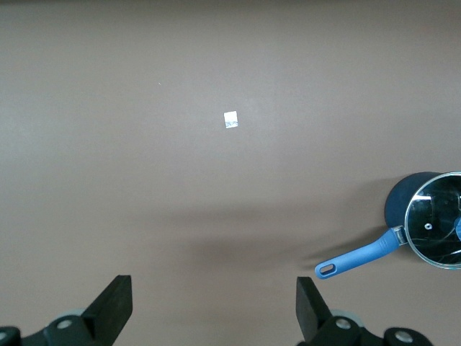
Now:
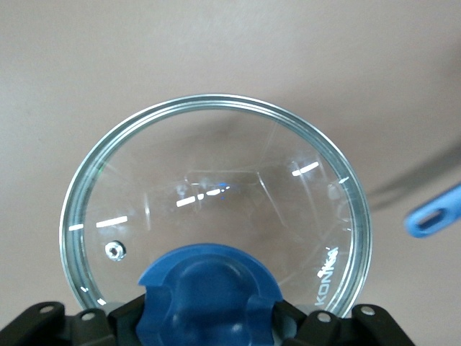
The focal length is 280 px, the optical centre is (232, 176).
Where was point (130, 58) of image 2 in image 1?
[193, 150]
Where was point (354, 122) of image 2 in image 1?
[302, 213]
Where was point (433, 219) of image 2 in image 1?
[329, 270]
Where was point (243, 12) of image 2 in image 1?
[256, 144]
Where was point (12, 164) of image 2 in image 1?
[100, 187]
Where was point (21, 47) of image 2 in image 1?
[138, 129]
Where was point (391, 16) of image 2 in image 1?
[327, 165]
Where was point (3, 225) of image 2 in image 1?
[72, 223]
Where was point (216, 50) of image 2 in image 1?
[238, 158]
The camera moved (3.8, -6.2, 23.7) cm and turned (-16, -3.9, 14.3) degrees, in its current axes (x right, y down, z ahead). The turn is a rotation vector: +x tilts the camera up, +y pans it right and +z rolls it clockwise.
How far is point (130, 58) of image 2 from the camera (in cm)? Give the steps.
In image 1: (193, 150)
Lens distortion: small
With the camera's turn undone = (193, 150) rotated by (16, 3.9, -14.3) degrees = (195, 77)
Disparity in x = 195 - 130 = 65 px
Pixels from centre = 195 - 232 = -37 px
Depth = (focal length × move right - pixels from centre × move ahead) / disparity = (280 × 3.8 - (-37) × 23.7) / 65 = (1064 - (-876.9)) / 65 = 1940.9 / 65 = 29.9 cm
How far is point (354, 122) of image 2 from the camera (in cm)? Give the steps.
In image 1: (302, 213)
Lens distortion: small
With the camera's turn undone = (302, 213) rotated by (16, 3.9, -14.3) degrees = (321, 113)
Disparity in x = 321 - 354 = -33 px
Pixels from centre = 321 - 232 = 89 px
Depth = (focal length × move right - pixels from centre × move ahead) / disparity = (280 × 3.8 - 89 × 23.7) / (-33) = (1064 - 2109.3) / (-33) = -1045.3 / (-33) = 31.7 cm
